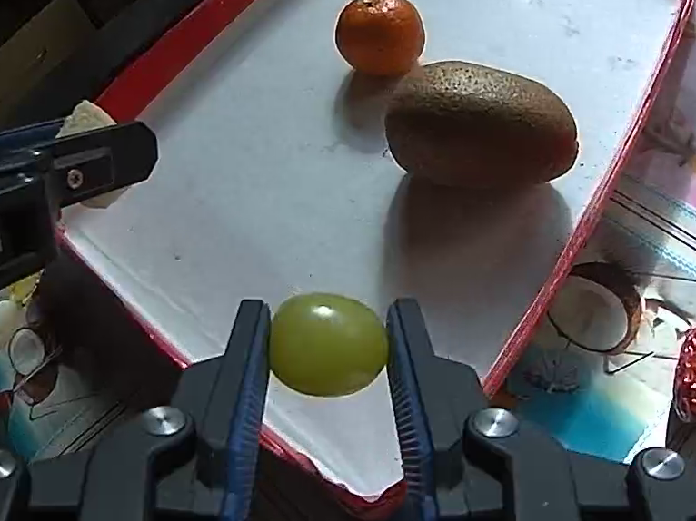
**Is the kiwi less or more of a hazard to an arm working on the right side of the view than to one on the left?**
more

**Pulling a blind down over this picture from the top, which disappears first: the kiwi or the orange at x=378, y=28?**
the orange

